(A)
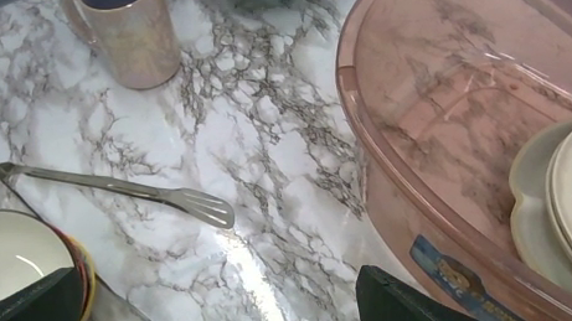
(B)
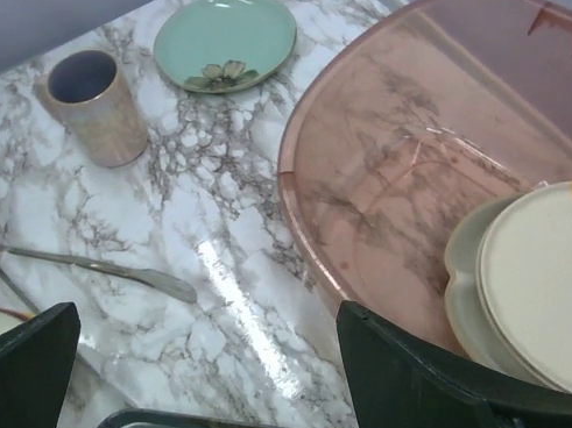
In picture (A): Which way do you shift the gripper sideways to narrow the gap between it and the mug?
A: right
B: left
B
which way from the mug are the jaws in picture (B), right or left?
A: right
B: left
A
